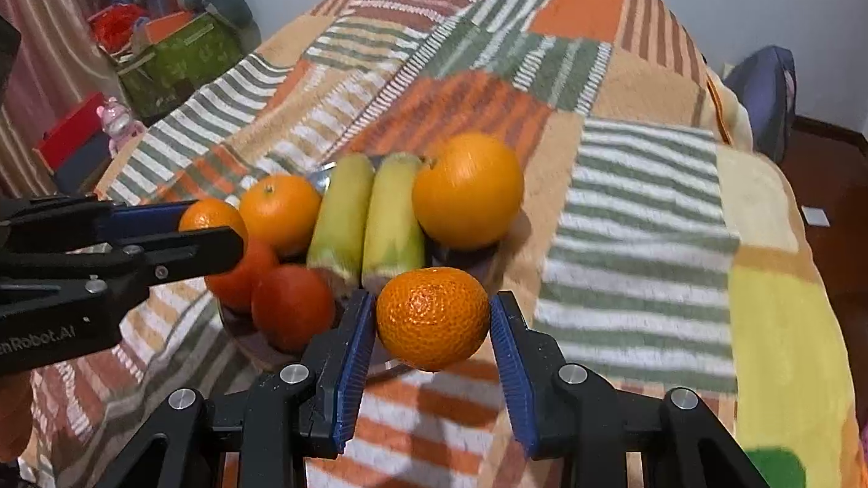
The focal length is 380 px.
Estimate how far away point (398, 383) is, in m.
0.178
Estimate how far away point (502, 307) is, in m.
0.107
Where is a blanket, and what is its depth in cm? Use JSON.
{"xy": [637, 197], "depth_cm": 24.3}
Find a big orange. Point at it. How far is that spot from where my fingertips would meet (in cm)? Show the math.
Where the fingertips would meet: at (432, 315), depth ≈ 12.9 cm
Big orange: at (468, 191), depth ≈ 19.3 cm
Ahead = object depth - fingertip depth = 19.3 - 12.9 = 6.4 cm
Right of the fingertips ≈ 1.9 cm
Down from the fingertips ≈ -4.7 cm
Straight-line distance = √(ahead² + right² + down²) = √(6.4² + 1.9² + (-4.7)²) = 8.2 cm
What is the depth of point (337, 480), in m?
0.145
